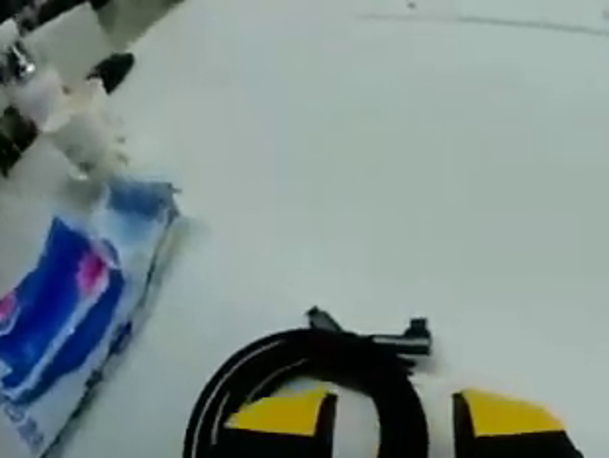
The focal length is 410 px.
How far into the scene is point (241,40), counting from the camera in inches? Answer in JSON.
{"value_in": 18.0}
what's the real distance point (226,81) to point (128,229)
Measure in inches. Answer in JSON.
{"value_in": 7.7}
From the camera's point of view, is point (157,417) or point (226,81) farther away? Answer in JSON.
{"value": "point (226,81)"}
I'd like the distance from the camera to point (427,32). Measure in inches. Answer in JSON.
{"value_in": 13.1}
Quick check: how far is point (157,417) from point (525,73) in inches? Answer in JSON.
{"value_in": 13.0}
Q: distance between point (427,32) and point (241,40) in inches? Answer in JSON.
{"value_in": 9.1}
